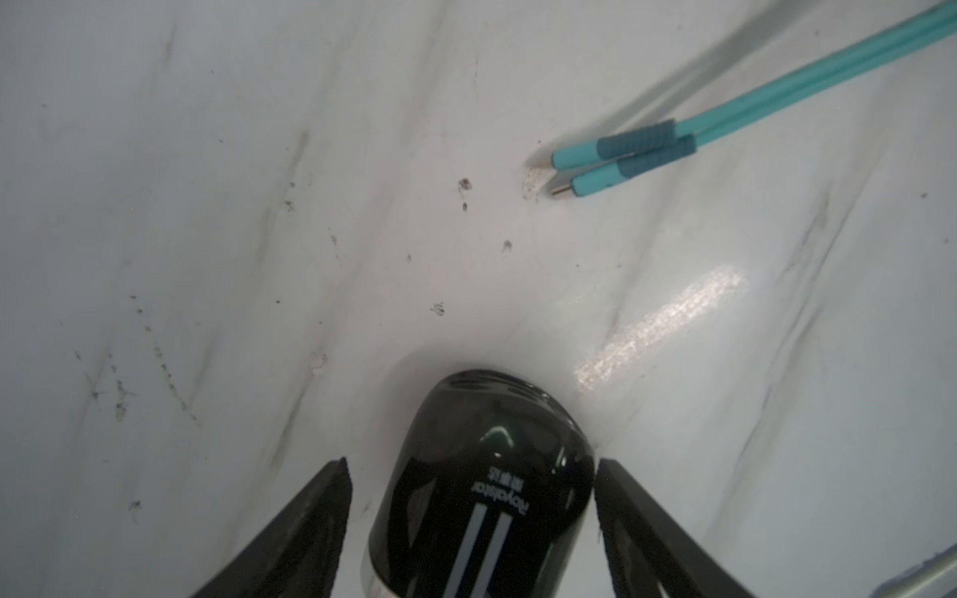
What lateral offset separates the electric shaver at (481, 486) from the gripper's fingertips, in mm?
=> 2 millimeters to the right.
